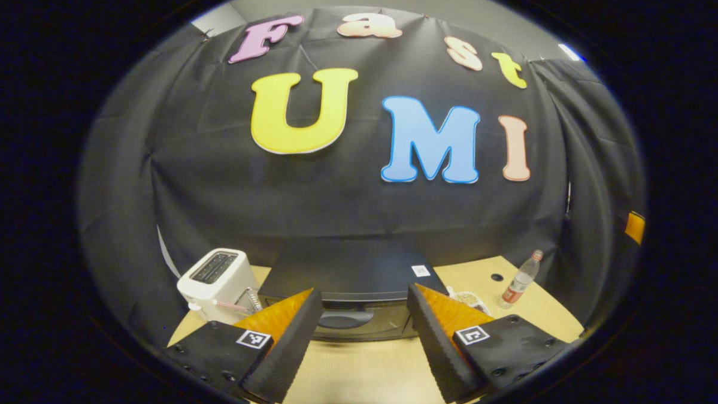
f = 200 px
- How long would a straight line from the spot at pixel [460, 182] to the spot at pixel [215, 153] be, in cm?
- Roughly 86.0 centimetres
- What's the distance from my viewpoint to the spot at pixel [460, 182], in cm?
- Roughly 59.2 centimetres
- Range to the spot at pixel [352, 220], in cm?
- Roughly 61.6 centimetres
